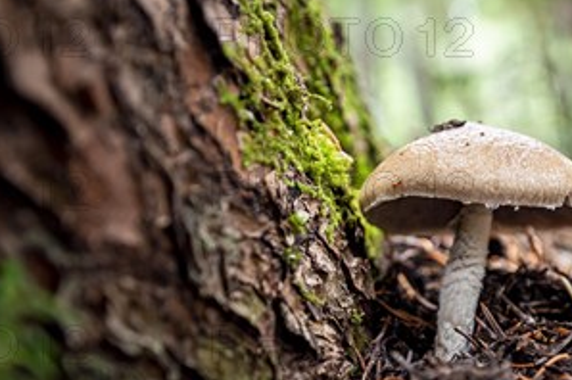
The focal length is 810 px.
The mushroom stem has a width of 1.4 cm.
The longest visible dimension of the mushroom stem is 5.7 cm.
